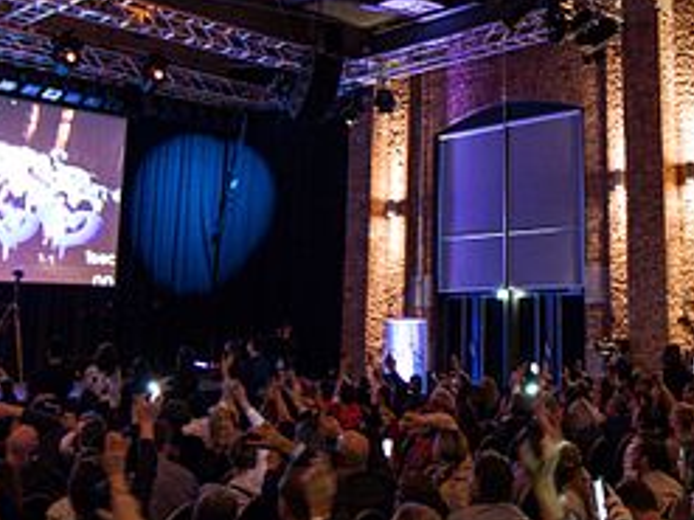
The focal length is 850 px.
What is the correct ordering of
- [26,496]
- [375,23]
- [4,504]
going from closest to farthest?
[4,504]
[26,496]
[375,23]

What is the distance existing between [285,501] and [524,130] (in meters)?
11.4

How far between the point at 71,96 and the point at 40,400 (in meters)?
7.75

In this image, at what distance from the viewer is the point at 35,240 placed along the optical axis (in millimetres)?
14911

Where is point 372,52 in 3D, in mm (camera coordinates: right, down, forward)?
(554, -3514, 14448)

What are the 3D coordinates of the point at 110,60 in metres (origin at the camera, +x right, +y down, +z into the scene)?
(-3.37, -3.05, 13.92)

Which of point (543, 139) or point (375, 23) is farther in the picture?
point (375, 23)

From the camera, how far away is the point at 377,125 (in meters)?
16.2

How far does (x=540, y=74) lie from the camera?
44.2 feet

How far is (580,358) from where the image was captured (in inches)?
501

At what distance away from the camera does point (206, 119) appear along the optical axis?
1712cm

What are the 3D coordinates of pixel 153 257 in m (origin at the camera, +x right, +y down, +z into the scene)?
(-3.37, -0.08, 17.05)

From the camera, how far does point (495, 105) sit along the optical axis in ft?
46.5

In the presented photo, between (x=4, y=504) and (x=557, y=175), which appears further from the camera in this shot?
(x=557, y=175)

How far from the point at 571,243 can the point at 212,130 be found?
8.06 m

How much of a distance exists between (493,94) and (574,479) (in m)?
10.9

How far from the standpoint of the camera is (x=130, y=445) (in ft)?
17.8

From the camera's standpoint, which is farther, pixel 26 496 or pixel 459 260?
pixel 459 260

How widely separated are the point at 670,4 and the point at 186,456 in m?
9.45

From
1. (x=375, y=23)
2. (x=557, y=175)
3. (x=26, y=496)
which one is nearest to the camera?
(x=26, y=496)

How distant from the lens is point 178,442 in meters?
6.28

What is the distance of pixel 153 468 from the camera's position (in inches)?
200

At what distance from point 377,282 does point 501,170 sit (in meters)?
3.21
